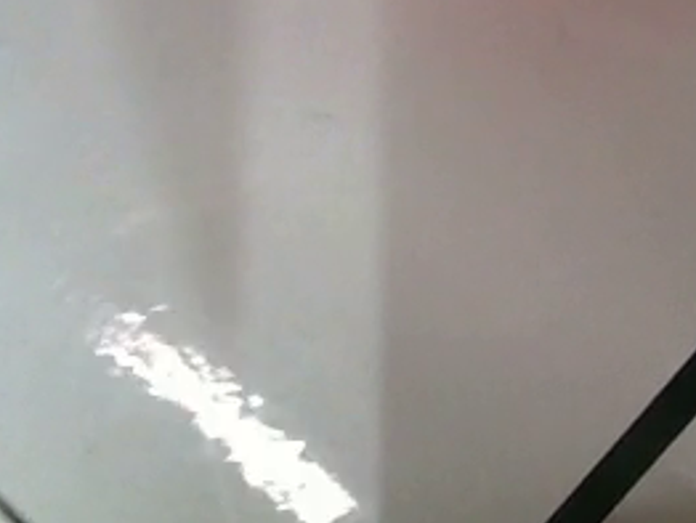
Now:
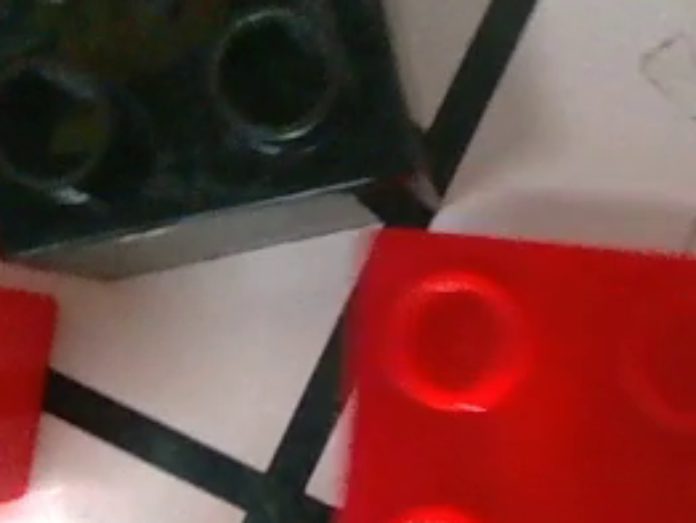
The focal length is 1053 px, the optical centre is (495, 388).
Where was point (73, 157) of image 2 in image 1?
out of view
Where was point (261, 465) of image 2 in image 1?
out of view
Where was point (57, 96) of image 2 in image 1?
out of view
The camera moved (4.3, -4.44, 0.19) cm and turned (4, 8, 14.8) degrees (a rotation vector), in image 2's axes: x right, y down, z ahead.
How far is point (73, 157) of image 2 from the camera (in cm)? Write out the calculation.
Same point in image 1: out of view, so can't triangulate
Depth by eye ~ 7.7 cm
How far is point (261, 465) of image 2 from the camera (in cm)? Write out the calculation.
Same point in image 1: out of view, so can't triangulate
Depth by eye ~ 9.5 cm
